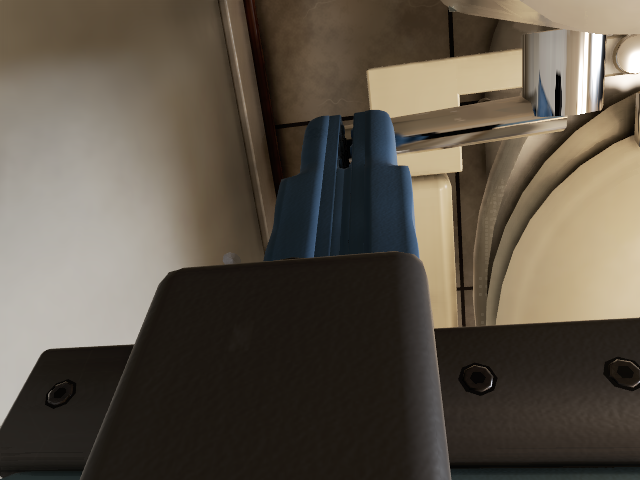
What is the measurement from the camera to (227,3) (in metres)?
0.664

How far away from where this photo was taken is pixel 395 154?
13.4 cm

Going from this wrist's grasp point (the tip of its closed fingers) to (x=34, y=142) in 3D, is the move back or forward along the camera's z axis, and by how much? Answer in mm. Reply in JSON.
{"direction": "forward", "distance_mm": 153}

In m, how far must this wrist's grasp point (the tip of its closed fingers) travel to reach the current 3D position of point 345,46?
0.652

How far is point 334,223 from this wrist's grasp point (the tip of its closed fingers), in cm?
5.0

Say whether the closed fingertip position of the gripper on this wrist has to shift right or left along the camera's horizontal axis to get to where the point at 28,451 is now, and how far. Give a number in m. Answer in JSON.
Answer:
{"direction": "left", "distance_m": 0.051}

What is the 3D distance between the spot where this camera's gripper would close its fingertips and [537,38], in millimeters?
58

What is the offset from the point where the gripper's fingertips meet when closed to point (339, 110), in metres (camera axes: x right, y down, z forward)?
(0.020, -0.173, 0.631)

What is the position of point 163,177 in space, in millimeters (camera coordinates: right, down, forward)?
(-145, -58, 472)

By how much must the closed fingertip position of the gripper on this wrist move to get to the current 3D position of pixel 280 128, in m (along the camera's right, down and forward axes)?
(-0.073, -0.150, 0.653)

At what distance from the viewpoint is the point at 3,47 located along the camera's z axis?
29.0 cm

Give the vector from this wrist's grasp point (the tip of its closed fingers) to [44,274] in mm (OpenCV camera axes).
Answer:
(-176, 47, 152)

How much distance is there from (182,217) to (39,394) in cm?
44.0

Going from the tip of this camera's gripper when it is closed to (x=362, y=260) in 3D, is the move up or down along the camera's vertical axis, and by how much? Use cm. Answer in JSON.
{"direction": "down", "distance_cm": 2.9}

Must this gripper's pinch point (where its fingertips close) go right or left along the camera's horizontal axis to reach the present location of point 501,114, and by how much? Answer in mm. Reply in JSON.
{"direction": "right", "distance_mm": 42}

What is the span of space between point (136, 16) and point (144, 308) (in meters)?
0.253

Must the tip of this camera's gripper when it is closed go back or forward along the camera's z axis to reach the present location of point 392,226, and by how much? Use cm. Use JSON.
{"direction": "back", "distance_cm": 4.9}

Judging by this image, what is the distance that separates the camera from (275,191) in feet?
2.717

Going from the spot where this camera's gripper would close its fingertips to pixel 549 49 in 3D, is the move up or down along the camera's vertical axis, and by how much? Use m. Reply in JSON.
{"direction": "up", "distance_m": 0.024}

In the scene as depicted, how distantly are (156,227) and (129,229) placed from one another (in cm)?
4.5
